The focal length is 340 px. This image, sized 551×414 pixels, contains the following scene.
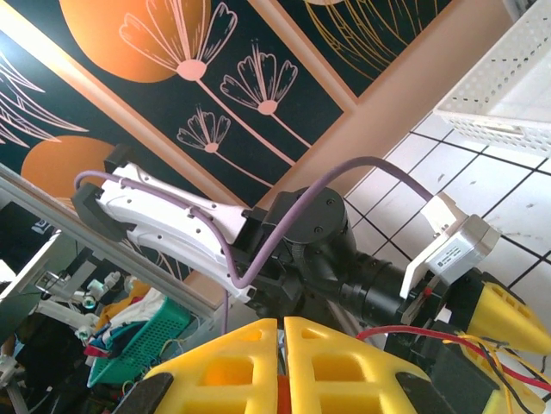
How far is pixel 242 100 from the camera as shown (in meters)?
0.718

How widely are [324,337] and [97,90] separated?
0.727 meters

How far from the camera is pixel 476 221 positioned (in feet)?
0.792

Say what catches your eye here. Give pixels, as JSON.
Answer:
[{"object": "red wire", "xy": [405, 329]}]

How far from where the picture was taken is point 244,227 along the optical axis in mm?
373

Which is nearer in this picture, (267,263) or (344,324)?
(267,263)

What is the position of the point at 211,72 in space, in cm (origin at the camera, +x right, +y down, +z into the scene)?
(-12.9, -27.8, 68.6)

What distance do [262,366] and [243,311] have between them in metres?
0.741

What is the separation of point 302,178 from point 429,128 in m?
0.289

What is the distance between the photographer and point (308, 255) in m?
0.273

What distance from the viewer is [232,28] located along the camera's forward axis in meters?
0.665

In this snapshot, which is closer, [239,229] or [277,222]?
[277,222]

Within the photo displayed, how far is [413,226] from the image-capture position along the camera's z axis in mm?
552

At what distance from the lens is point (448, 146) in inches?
24.04

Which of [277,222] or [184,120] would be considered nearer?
[277,222]

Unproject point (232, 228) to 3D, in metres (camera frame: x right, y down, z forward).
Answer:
(-0.047, 0.020, 0.373)

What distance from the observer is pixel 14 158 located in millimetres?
667

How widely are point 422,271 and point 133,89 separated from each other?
24.89 inches
